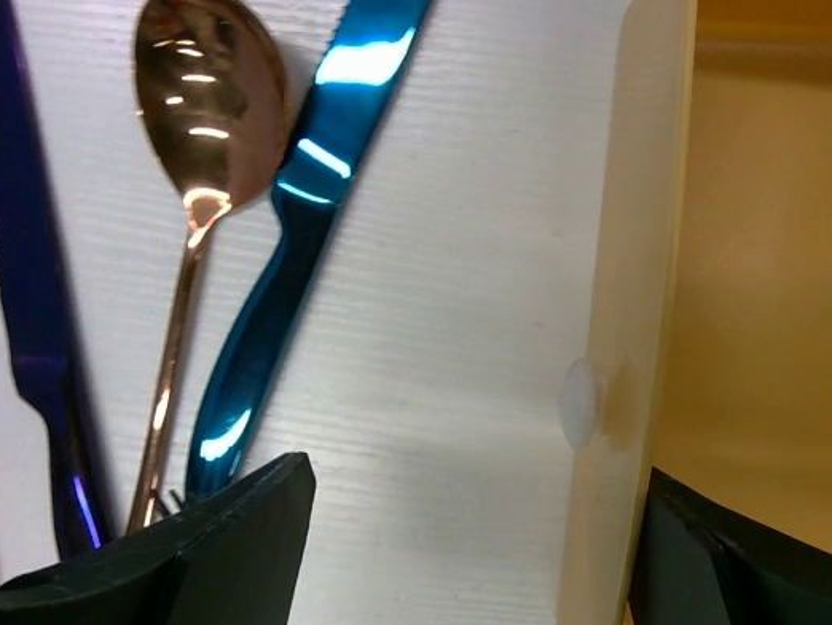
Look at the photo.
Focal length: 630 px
Viewing this image upside down (turned, not mirrored), which side of the shiny blue knife at pixel (357, 75) is the copper spoon at pixel (212, 86) on, left or right? Answer: Right
Does moving the copper spoon at pixel (212, 86) to the image centre require decreasing its x-coordinate? Answer: No
